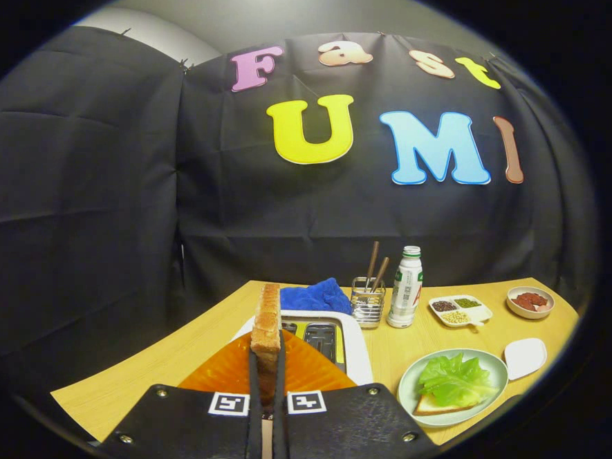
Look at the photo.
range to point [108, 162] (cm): 53.5
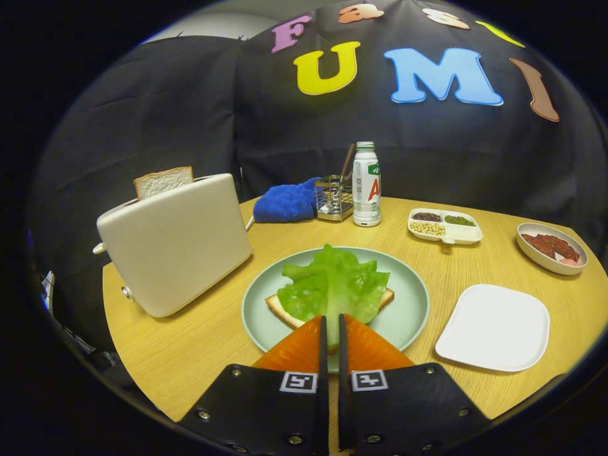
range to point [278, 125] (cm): 80.8
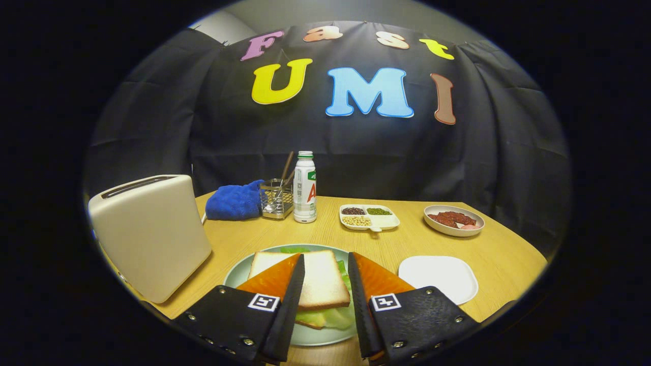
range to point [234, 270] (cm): 19.1
